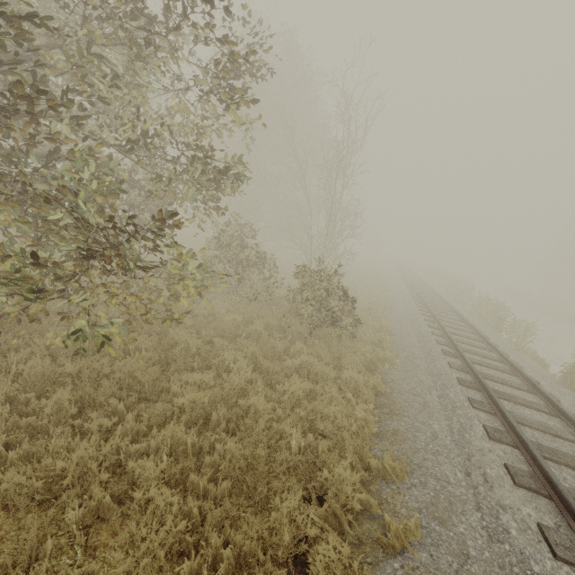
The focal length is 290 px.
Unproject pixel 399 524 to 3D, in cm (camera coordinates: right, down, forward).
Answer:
(131, 277, 336)

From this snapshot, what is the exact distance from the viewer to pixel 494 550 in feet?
10.4

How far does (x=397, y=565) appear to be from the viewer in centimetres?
294

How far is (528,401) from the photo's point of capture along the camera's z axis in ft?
21.9

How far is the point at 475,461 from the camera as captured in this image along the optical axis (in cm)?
442

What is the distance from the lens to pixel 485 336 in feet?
36.3

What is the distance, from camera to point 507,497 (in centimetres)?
379

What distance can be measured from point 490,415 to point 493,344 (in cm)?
550

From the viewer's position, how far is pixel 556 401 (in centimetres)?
656

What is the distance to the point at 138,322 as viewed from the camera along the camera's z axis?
7.20 m

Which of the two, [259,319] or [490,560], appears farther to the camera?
[259,319]

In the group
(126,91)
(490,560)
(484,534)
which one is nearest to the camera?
(490,560)

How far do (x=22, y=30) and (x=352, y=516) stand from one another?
696 cm

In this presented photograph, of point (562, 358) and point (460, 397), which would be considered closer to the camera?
point (460, 397)

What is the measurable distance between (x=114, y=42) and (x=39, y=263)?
4196 millimetres

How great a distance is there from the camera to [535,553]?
3098mm

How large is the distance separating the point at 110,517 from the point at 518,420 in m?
7.02

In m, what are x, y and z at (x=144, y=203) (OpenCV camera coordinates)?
(-4.62, -2.71, 9.27)

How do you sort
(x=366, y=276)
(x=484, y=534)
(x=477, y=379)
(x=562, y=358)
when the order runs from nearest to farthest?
(x=484, y=534)
(x=477, y=379)
(x=562, y=358)
(x=366, y=276)

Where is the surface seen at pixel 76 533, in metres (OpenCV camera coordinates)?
(-2.09, 2.43, 2.85)

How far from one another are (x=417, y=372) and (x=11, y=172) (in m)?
9.42

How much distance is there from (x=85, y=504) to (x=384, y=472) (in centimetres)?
366

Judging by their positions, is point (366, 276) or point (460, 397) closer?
point (460, 397)
